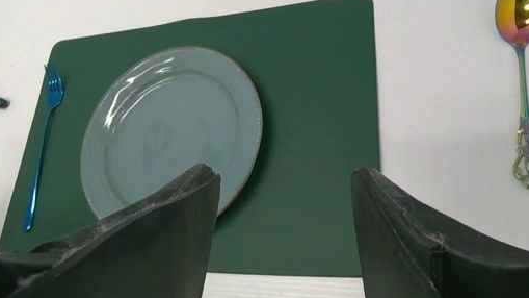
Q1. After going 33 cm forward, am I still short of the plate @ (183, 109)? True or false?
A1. false

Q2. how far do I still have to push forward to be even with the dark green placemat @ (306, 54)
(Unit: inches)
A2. Roughly 10.5 in.

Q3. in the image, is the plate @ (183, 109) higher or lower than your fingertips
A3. In the image, the plate @ (183, 109) appears higher than the fingertips.

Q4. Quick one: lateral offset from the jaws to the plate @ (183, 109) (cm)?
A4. Something like 12.0 cm left.

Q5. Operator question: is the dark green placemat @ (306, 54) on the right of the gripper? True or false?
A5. true

